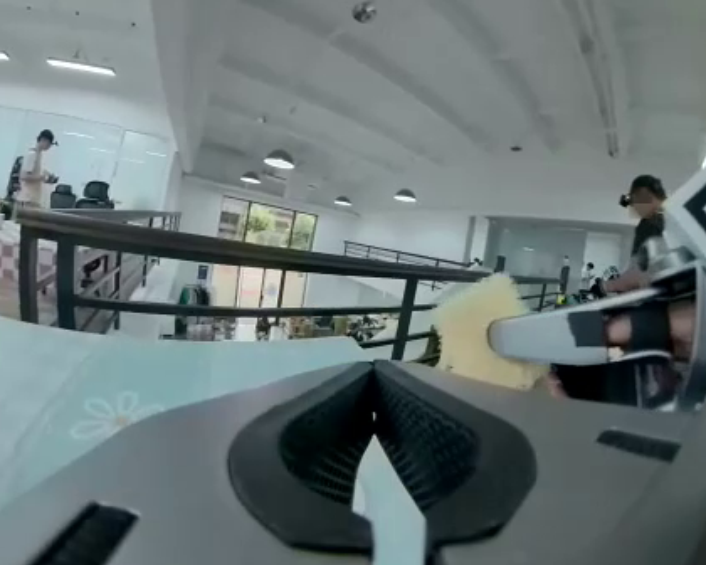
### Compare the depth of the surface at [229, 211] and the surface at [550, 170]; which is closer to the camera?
the surface at [550, 170]

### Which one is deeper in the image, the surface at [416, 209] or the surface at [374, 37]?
the surface at [416, 209]

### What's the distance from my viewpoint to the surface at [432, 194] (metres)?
5.64 m

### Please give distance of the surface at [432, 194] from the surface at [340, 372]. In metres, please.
6.24 m

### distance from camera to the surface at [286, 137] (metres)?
4.87 m

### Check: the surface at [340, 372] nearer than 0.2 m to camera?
yes

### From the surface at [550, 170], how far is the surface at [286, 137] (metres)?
5.83 m

